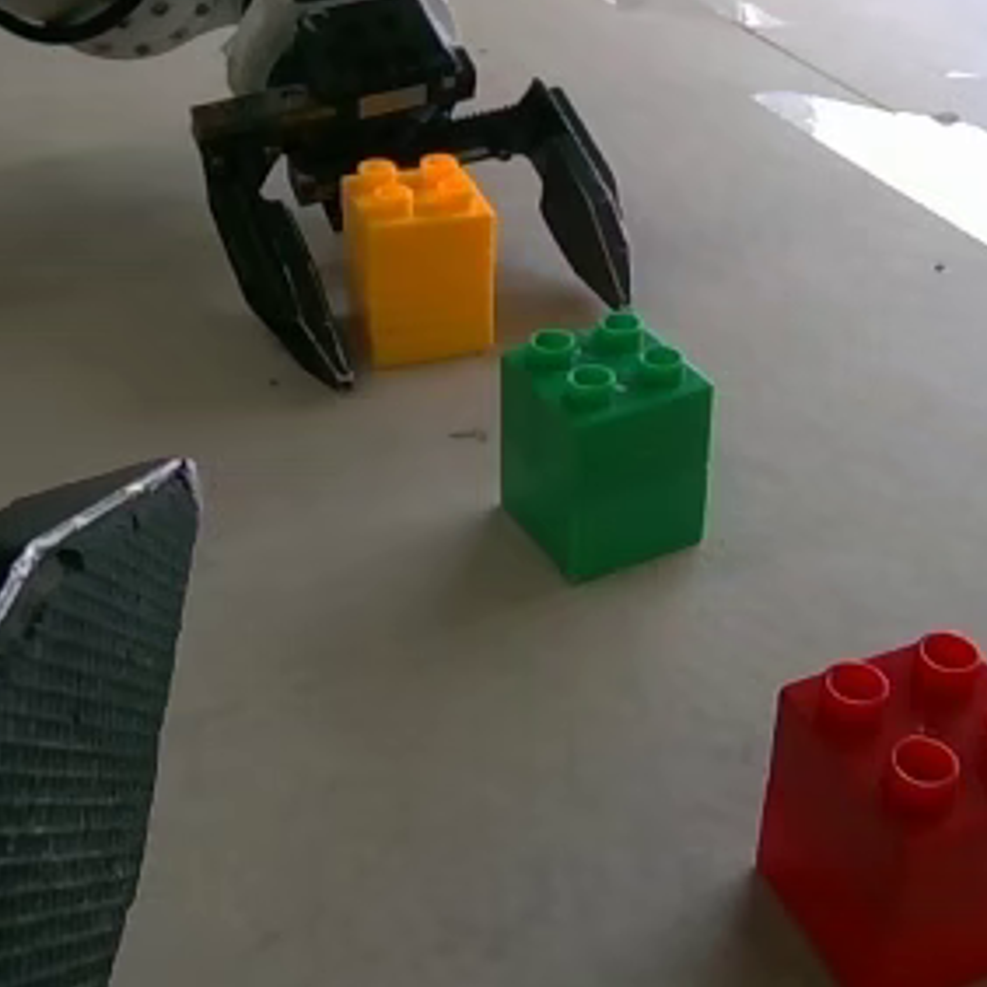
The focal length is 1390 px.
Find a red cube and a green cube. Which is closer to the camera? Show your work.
Red cube: at (918, 817), depth ≈ 17.8 cm
Green cube: at (610, 442), depth ≈ 26.4 cm
Comparison: 17.8 < 26.4
Closer: red cube
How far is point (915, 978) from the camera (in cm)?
19.0
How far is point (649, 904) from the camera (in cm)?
20.9
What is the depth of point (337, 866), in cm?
21.5
